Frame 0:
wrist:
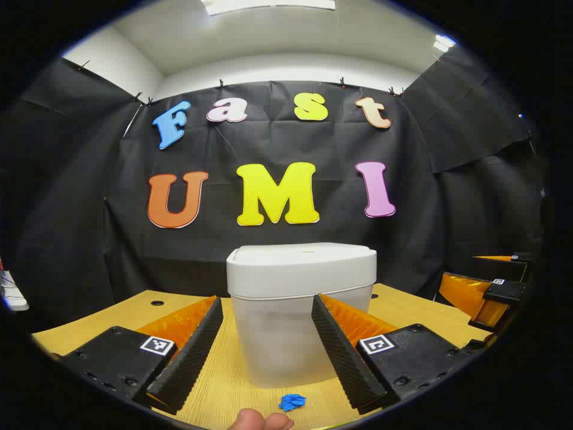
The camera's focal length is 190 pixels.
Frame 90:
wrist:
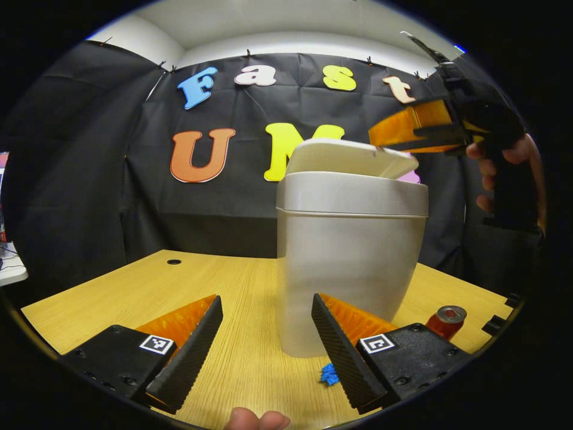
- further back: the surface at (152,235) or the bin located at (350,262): The surface at (152,235)
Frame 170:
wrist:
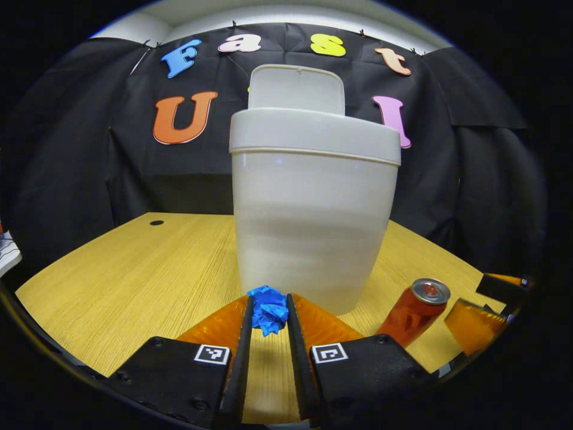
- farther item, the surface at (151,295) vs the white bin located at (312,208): The surface at (151,295)
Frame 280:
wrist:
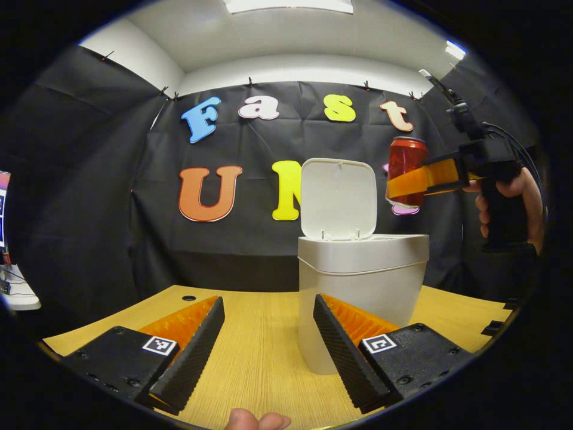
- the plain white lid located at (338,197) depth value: 0.392m
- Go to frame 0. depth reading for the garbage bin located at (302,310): 0.177m
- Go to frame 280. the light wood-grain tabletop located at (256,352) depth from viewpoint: 0.279m
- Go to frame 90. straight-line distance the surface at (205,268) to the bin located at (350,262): 0.489m
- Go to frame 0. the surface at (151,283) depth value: 0.648m
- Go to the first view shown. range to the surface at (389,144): 0.851m
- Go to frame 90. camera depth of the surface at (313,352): 0.192m
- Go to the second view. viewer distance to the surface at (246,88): 0.747m
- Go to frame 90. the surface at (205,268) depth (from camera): 0.526m
